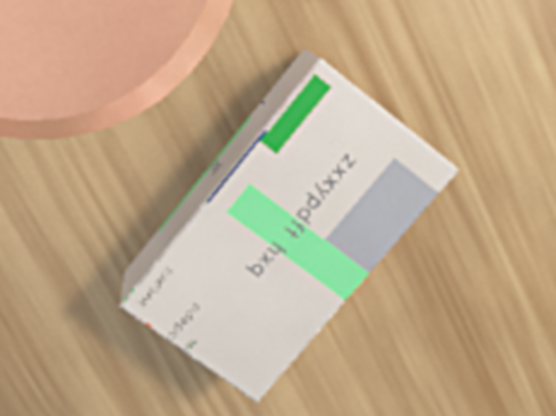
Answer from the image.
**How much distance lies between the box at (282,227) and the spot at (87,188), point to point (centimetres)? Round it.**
Around 7cm, point to point.

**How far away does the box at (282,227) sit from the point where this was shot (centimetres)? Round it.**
22cm from the camera.

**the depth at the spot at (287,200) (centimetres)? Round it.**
Around 22cm.

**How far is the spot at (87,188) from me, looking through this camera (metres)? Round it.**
It's about 0.24m away.

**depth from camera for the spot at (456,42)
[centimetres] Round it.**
Its depth is about 24cm.

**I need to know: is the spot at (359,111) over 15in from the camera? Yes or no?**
no

